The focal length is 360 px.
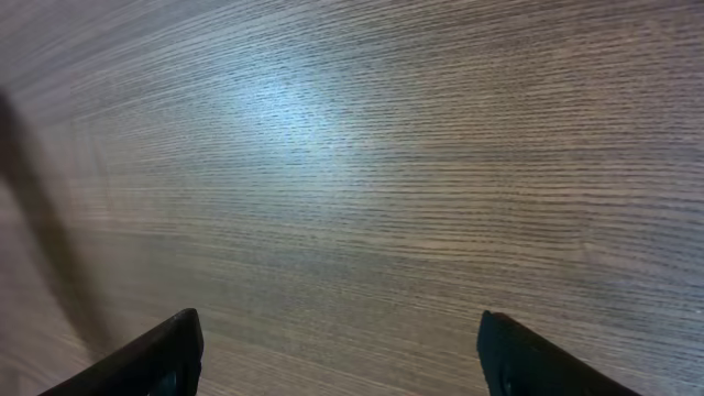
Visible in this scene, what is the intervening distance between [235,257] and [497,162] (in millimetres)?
185

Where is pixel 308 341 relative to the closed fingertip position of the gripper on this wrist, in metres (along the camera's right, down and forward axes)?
(-0.027, 0.062, 0.143)

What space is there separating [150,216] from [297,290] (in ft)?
0.50

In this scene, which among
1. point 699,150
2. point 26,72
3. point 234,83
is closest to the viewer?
point 699,150

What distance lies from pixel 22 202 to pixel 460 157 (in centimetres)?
48.3

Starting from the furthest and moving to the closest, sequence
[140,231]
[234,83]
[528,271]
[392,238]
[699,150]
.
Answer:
[140,231]
[234,83]
[392,238]
[528,271]
[699,150]

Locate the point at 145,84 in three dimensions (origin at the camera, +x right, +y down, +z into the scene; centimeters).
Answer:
(-15.3, -8.5, 26.8)

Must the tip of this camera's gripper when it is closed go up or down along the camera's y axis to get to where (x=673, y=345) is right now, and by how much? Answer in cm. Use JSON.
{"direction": "down", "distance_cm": 2.7}

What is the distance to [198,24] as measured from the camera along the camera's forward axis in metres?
0.23

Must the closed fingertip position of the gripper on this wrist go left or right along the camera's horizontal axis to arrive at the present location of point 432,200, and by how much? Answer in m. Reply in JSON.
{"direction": "right", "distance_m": 0.043}

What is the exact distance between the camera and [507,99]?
158mm

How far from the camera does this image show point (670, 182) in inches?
5.39

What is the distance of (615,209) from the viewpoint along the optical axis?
0.481 ft

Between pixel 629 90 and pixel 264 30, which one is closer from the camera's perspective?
pixel 629 90

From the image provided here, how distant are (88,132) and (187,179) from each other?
5.13 inches

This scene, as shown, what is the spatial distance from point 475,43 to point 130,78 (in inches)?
10.05

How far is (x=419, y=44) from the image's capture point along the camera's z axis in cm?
17.1

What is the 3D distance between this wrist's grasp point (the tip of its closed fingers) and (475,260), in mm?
104

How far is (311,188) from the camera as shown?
0.703 feet

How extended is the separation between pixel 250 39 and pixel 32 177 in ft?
1.09

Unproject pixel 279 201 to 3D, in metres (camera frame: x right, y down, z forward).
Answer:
(-0.044, 0.003, 0.227)

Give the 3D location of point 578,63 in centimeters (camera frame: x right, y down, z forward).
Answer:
(9.3, -5.4, 14.4)

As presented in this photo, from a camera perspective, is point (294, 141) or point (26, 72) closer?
point (294, 141)

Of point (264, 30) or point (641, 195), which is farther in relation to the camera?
point (264, 30)

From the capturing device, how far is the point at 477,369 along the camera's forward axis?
0.19 m

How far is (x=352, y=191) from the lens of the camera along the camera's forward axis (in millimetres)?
202

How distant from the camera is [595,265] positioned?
15.3cm
